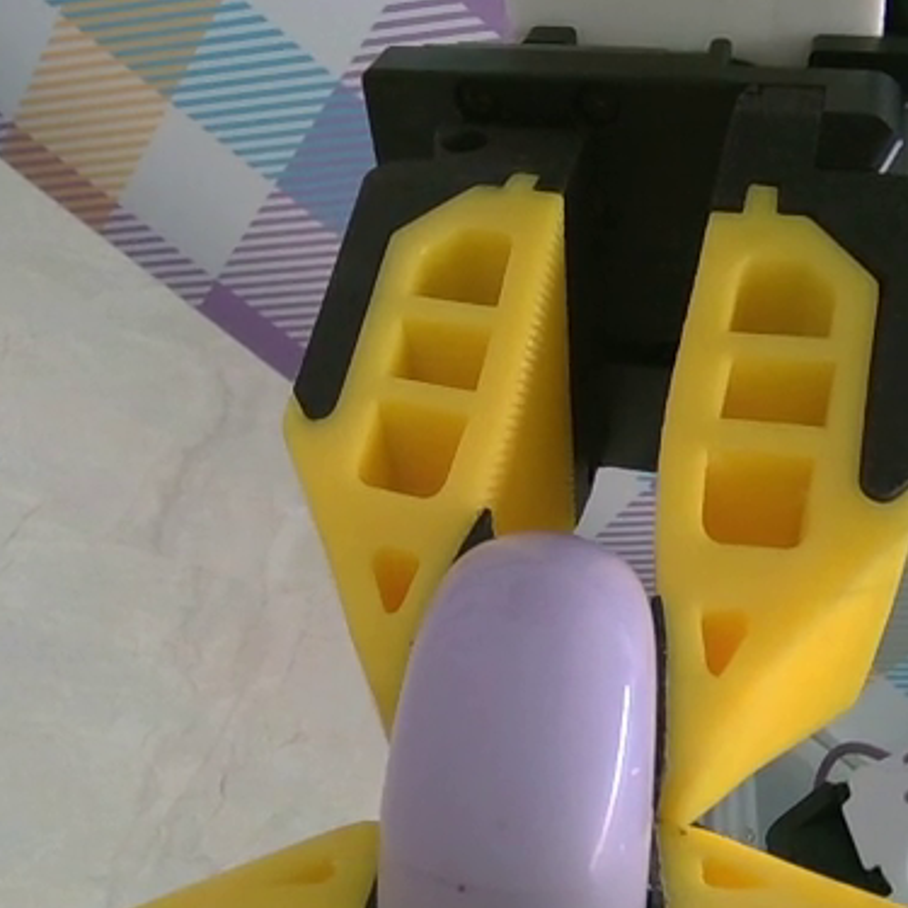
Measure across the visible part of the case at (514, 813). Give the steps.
True size ≈ 1.9 cm
Opposite edges: (382, 809), (653, 819)
Size in pixels = √((653 - 382)² + (819 - 809)²) = 271 px
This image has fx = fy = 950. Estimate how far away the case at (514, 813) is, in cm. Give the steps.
Depth = focal length · true size / size in pixels = 950 · 1.9 / 271 = 6.7 cm
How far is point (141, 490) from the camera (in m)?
0.50
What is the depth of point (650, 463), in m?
0.16
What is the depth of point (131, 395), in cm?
54.7
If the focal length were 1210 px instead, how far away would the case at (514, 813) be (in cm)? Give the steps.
Depth = focal length · true size / size in pixels = 1210 · 1.9 / 271 = 8.5 cm
